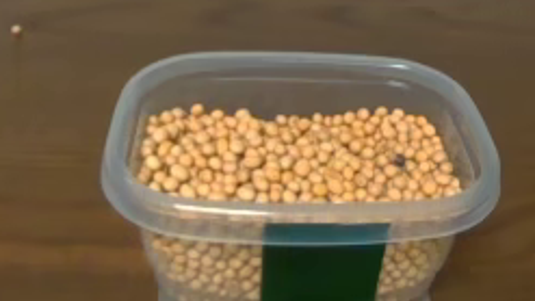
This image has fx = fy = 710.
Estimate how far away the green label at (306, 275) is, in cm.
27.4
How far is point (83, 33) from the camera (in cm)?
49.3
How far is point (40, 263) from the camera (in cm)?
31.1
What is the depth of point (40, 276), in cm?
30.5
